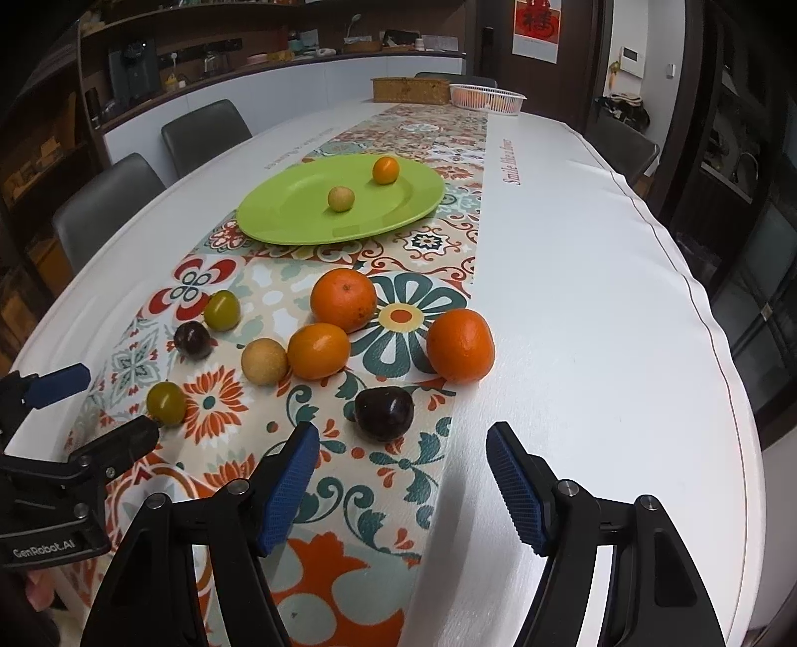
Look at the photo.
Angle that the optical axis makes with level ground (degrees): 49°
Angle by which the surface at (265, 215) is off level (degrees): 20°
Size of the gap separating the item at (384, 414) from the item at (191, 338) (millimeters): 111 mm
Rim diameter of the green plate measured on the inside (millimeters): 194 mm
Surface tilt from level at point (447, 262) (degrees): 0°
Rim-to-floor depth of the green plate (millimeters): 16 mm
